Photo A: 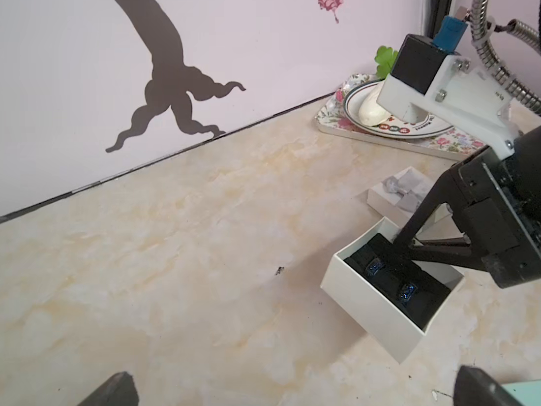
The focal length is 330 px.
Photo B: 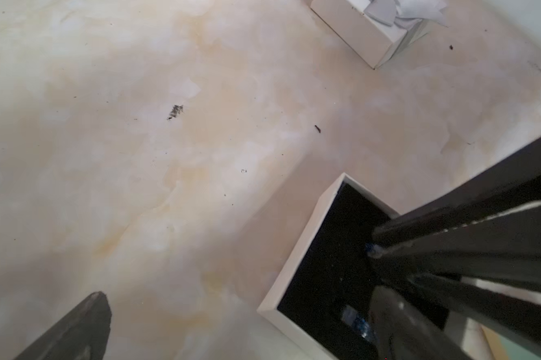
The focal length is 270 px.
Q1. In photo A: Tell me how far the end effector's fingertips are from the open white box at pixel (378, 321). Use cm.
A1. My estimate: 13.9 cm.

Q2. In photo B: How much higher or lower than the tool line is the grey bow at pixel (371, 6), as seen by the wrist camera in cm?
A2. Target offset 8.8 cm up.

